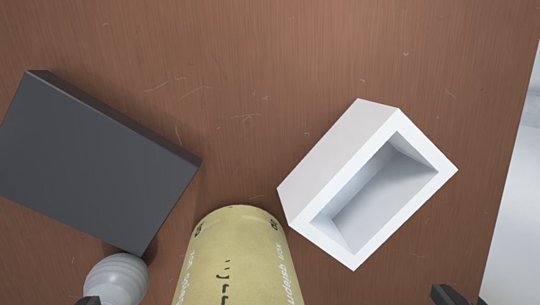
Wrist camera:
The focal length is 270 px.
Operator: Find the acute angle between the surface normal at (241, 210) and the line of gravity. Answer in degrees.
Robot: about 90 deg
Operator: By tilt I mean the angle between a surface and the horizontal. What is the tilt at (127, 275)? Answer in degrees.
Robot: about 63 deg
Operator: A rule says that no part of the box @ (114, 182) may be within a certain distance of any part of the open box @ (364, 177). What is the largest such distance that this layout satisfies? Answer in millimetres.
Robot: about 58 mm
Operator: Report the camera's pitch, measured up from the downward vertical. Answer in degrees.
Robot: about 19 deg
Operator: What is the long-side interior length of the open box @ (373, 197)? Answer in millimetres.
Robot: about 70 mm
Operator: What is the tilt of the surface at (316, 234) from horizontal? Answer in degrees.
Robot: about 0 deg
